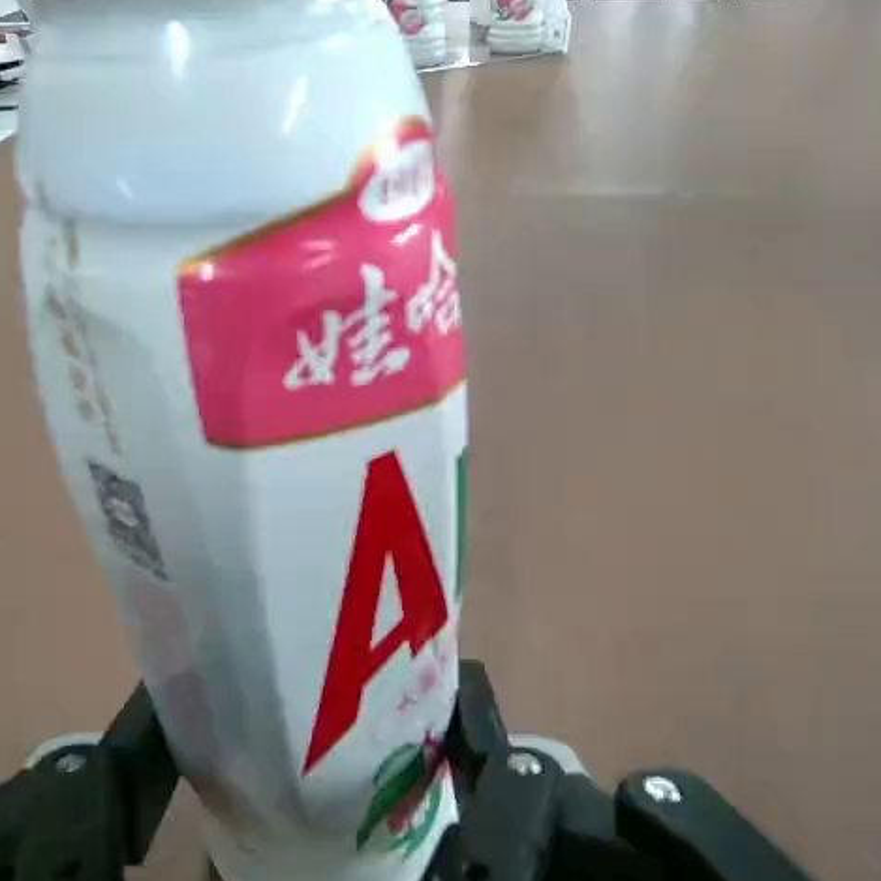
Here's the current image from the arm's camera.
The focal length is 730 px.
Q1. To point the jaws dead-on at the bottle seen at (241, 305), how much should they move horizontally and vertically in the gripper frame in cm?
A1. 0.1 left / 7.5 up

